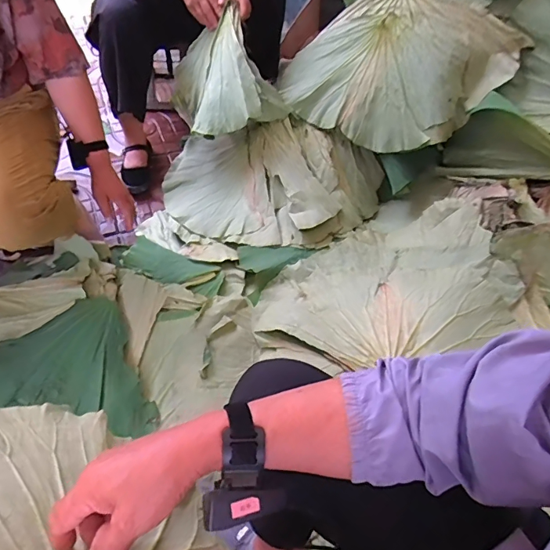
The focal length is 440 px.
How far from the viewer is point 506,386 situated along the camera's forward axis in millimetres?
325

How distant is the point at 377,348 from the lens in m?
0.89

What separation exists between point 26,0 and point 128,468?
863 millimetres

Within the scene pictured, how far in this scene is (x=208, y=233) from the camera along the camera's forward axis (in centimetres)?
118.5

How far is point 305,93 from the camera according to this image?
3.864 ft

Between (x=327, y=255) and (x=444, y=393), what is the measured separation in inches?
30.07

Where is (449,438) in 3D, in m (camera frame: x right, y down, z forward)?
(0.139, 0.131, 0.355)

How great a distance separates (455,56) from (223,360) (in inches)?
35.22

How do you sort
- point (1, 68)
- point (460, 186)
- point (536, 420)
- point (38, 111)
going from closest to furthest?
point (536, 420) < point (1, 68) < point (38, 111) < point (460, 186)

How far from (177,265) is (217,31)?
0.62 m

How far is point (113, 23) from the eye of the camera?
1.11 meters

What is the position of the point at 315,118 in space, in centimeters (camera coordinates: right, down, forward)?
(10.7, -41.4, 116.3)

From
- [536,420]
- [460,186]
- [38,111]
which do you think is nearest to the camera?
[536,420]

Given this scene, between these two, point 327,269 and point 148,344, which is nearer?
point 148,344

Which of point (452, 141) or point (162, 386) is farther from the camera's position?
point (452, 141)

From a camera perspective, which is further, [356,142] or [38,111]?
[356,142]

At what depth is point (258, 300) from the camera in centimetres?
104.0

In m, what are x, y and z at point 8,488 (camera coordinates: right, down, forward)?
(-0.252, 0.201, 0.413)

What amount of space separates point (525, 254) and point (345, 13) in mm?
839

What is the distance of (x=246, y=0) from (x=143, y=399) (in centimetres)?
102.4

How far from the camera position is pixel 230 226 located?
118.3cm

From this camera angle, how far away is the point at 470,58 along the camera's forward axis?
3.450 feet

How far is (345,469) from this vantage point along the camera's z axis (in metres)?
0.39
